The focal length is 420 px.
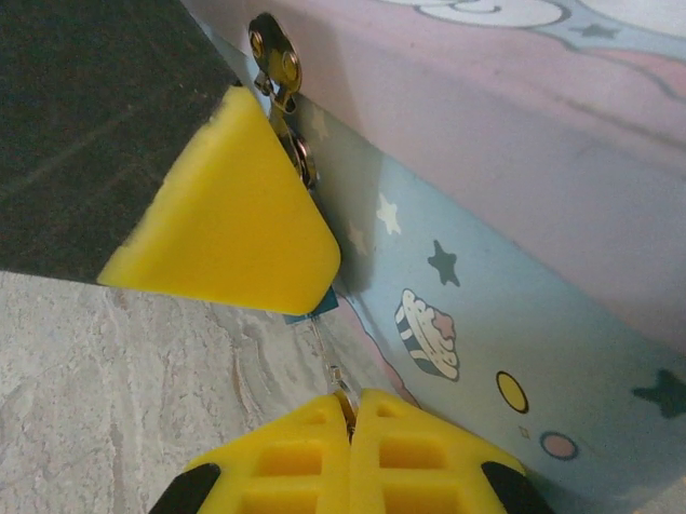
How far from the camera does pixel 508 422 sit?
0.066 m

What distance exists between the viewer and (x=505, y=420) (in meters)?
0.066

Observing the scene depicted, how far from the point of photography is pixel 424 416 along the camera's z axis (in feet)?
0.260

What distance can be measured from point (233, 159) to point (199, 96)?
0.033 feet

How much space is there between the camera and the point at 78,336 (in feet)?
0.697

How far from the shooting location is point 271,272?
7.6cm

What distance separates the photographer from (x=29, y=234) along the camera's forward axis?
0.055m

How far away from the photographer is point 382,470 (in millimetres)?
62

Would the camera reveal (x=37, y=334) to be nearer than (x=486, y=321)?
No

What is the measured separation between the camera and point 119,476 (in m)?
0.163

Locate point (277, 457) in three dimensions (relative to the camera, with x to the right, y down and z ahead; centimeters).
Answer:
(-1.1, 3.5, 7.2)

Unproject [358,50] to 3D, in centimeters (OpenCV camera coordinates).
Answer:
(0.2, -2.9, 5.8)

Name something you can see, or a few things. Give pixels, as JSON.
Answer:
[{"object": "key", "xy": [335, 369]}]

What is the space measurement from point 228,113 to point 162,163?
12 mm

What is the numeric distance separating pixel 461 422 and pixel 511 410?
0.017 metres

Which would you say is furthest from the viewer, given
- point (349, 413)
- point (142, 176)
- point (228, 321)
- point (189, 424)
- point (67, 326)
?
point (67, 326)

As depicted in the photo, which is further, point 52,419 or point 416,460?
point 52,419

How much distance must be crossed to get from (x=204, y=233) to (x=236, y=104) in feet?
0.067
